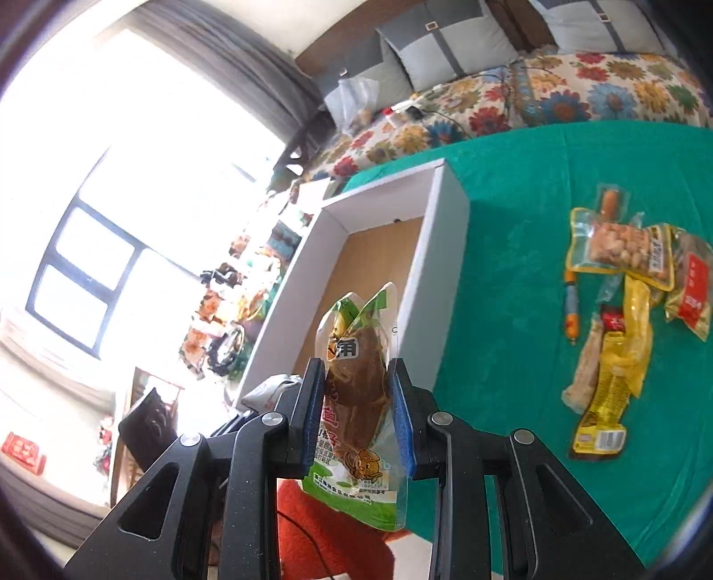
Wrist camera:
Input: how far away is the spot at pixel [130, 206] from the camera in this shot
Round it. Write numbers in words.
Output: Two hundred centimetres.
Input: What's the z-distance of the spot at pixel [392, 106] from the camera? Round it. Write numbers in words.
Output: One hundred six centimetres.
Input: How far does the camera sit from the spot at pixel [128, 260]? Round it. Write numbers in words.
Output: Two hundred eighteen centimetres.
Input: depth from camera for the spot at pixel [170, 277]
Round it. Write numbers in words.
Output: Two hundred fifty-two centimetres.
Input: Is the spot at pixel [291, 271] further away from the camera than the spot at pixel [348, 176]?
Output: No.
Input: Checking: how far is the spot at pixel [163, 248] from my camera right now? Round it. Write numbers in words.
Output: Two hundred forty centimetres.
